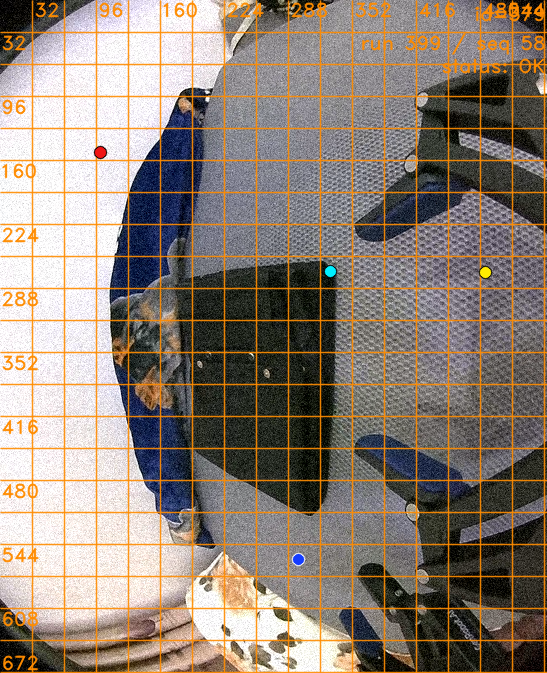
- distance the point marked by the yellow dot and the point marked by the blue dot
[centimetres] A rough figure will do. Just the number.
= 44
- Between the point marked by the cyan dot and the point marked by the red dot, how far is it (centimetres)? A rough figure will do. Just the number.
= 49
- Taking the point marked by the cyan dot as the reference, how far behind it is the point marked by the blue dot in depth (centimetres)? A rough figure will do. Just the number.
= 7
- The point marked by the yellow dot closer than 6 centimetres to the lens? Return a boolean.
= False
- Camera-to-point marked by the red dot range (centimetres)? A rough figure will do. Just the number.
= 30
